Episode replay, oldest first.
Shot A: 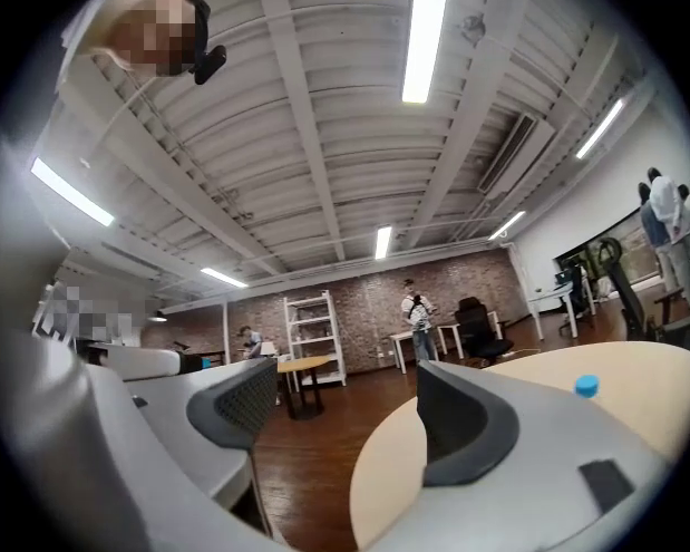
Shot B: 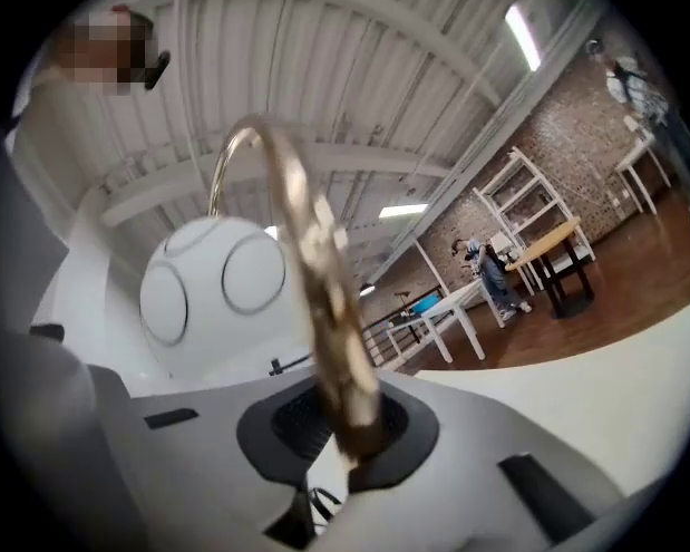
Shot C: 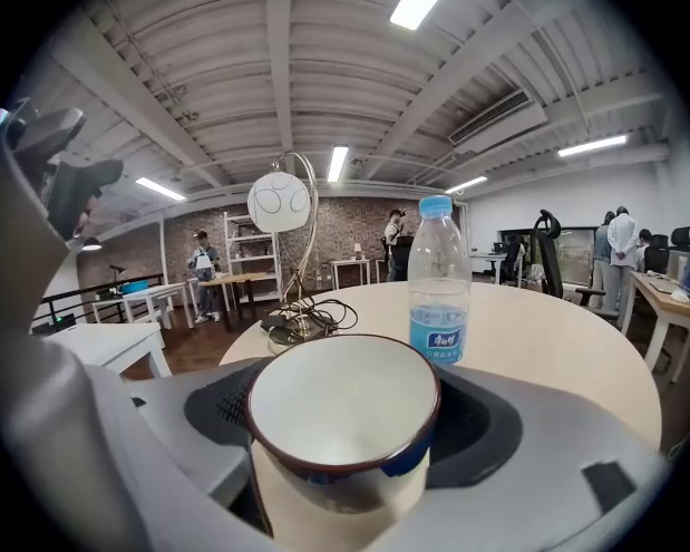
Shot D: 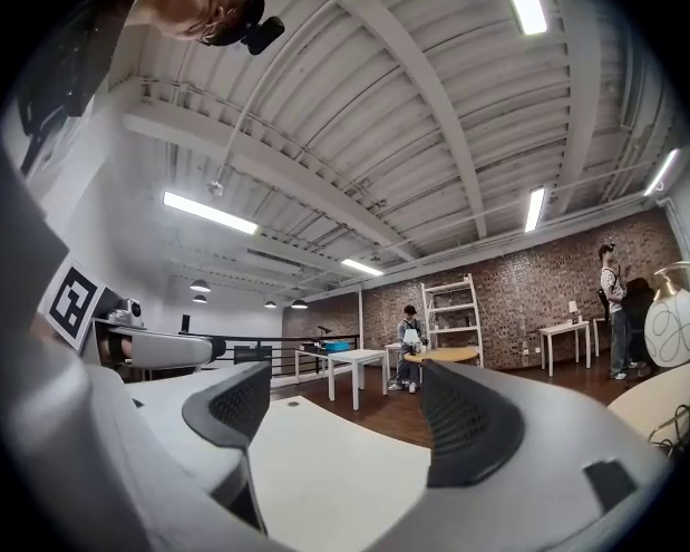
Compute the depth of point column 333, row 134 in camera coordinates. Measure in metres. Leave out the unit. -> 1.46
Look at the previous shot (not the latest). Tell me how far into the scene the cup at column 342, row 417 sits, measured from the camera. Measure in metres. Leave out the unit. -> 0.07
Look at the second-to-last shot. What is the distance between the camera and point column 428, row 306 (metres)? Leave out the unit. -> 0.13
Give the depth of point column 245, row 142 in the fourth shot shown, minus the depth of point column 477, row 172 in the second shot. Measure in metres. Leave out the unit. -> -1.29
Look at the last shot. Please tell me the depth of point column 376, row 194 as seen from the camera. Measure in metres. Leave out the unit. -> 2.35
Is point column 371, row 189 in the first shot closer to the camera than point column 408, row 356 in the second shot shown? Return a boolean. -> True
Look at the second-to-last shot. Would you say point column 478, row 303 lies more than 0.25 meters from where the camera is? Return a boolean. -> True
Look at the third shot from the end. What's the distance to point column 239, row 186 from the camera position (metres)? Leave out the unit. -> 1.74
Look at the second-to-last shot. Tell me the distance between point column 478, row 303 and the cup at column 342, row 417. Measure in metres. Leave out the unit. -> 0.61
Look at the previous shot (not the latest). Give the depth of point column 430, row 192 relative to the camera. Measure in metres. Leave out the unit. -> 4.44
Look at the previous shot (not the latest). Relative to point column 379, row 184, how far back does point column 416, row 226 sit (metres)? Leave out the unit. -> 0.80
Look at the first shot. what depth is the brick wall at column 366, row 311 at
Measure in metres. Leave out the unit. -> 4.15
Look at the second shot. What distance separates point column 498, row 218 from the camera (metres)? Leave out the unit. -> 2.14
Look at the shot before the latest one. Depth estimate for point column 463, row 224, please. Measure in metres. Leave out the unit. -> 4.88
